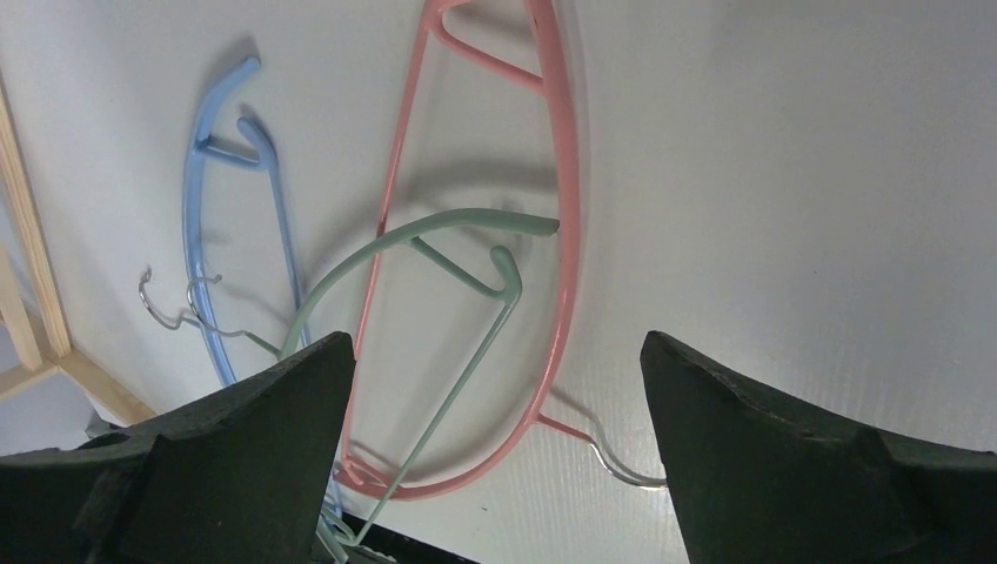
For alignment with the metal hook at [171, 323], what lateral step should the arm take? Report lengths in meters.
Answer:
Close to 0.28 meters left.
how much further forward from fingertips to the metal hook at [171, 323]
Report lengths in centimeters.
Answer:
Something like 16 centimeters.
